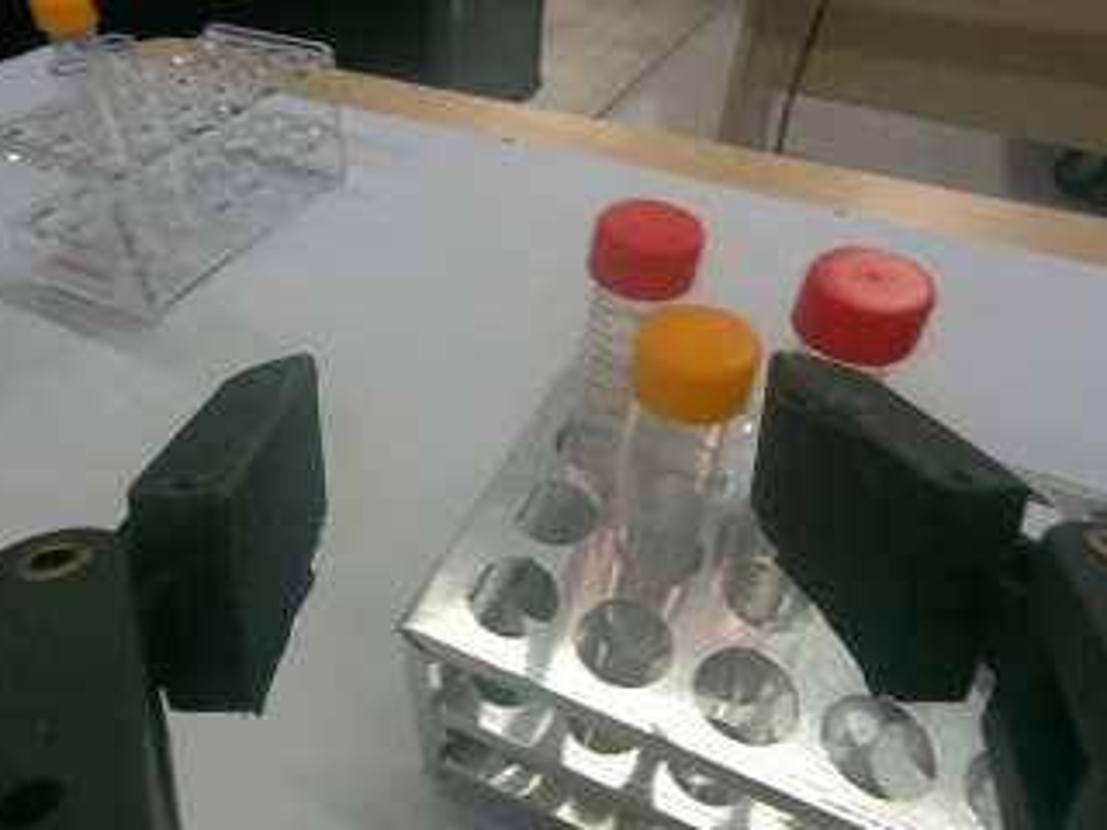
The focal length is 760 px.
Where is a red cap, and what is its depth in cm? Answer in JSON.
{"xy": [866, 299], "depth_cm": 12.3}
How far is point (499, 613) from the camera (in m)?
0.150
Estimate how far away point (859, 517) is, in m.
0.080
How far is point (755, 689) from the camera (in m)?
0.141
